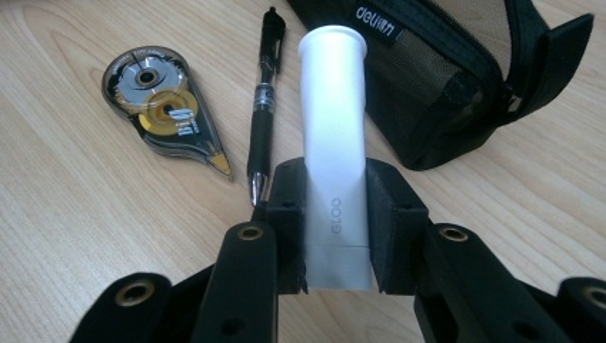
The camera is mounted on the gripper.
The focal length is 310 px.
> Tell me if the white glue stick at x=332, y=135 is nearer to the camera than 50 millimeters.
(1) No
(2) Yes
1
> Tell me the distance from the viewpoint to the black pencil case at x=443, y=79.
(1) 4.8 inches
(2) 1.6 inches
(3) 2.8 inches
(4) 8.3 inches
1
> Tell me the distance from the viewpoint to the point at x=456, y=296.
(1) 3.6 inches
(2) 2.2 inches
2
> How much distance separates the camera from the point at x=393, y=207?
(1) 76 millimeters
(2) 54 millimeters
1
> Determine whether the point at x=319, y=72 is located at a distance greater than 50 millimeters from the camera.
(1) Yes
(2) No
1
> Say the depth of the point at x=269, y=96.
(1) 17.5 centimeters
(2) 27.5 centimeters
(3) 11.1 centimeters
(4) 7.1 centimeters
1
